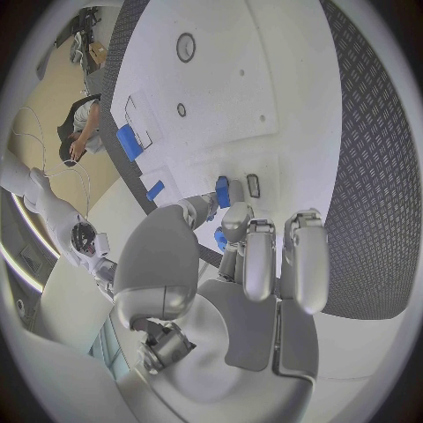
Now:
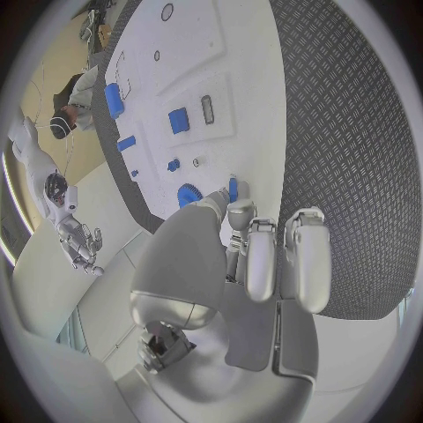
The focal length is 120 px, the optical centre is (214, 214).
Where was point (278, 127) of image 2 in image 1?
[319, 209]
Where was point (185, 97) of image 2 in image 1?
[226, 167]
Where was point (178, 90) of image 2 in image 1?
[216, 156]
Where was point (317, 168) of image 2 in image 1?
[345, 234]
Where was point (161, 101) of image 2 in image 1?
[194, 160]
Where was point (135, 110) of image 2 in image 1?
[158, 156]
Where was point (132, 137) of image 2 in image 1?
[160, 183]
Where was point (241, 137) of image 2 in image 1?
[285, 211]
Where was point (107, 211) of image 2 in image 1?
[130, 222]
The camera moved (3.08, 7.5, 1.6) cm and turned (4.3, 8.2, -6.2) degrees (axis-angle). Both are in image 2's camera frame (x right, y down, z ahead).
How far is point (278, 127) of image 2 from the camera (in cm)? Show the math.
Match in image 1: (319, 209)
Lens distortion: too large to triangulate
Estimated depth ≈ 8.7 cm
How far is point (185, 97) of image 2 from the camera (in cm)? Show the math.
Match in image 1: (226, 167)
Lens distortion: too large to triangulate
Estimated depth ≈ 10.8 cm
